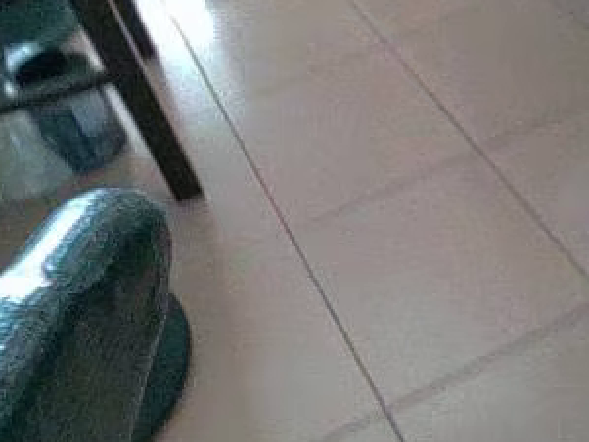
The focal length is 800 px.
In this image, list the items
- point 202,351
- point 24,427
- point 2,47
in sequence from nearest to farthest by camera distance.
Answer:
point 24,427 → point 202,351 → point 2,47

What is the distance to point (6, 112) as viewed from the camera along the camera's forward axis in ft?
2.954

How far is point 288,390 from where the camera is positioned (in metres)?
0.862

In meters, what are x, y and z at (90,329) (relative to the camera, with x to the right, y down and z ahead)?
(-0.019, 0.010, 0.077)

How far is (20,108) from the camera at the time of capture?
2.949 ft

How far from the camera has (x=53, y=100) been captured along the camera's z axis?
0.896 metres

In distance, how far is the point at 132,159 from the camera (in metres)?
1.114

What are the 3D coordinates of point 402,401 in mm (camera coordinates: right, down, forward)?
(113, 188, 828)

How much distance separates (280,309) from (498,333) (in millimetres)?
246

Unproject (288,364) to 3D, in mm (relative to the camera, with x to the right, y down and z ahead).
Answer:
(-5, 156, 879)

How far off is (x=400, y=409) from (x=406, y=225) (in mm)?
235

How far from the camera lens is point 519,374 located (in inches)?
32.23

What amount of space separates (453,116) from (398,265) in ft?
0.831

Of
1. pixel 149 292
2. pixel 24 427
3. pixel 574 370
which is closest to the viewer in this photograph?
pixel 24 427

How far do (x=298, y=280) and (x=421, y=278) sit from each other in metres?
0.144

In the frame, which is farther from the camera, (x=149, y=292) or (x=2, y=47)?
(x=2, y=47)

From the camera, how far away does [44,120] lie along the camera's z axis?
1.030m

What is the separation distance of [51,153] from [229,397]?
1.366 ft

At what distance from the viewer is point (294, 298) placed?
928mm

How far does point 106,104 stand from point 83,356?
3.404 ft

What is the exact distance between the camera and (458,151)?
1.021 m

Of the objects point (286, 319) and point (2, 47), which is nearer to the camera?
point (286, 319)

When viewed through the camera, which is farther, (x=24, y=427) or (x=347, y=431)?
(x=347, y=431)
